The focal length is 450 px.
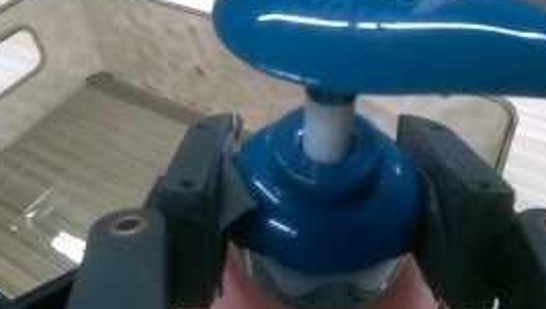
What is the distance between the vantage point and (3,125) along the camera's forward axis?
0.27 meters

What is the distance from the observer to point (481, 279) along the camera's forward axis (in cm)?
7.2

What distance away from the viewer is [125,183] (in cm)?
25.3

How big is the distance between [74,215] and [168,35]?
0.369ft

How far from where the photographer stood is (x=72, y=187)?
25.2 cm

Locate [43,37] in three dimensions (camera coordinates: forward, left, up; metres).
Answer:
(0.266, 0.140, 0.071)

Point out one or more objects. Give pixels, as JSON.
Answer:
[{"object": "pump bottle", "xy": [322, 219]}]

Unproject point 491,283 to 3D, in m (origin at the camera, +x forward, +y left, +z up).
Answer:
(0.071, -0.034, -0.020)

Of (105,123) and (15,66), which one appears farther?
(15,66)

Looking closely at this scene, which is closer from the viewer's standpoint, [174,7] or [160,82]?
[174,7]

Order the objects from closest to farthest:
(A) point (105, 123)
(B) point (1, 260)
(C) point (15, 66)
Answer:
(B) point (1, 260) < (A) point (105, 123) < (C) point (15, 66)

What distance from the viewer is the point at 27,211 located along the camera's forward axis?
242 millimetres

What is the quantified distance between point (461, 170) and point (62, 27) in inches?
10.60

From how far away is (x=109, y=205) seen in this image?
0.24 meters

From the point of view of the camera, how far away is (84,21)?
0.28 m

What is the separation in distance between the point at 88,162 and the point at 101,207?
0.04m

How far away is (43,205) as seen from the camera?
245mm

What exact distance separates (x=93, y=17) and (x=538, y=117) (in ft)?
0.95
